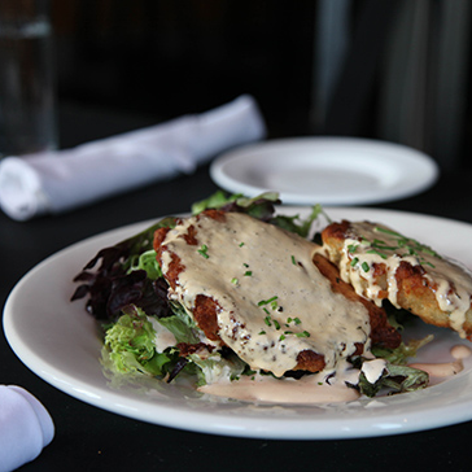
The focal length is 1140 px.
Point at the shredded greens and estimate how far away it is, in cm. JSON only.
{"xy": [154, 314], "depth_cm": 53.7}
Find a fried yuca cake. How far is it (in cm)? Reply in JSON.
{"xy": [266, 293], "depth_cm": 50.2}
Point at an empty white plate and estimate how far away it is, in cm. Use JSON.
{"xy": [324, 171], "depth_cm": 88.2}
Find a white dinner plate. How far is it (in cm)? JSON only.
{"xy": [466, 394], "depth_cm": 44.3}
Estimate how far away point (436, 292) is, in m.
0.517
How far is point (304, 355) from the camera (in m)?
0.474
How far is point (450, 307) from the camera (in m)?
0.514
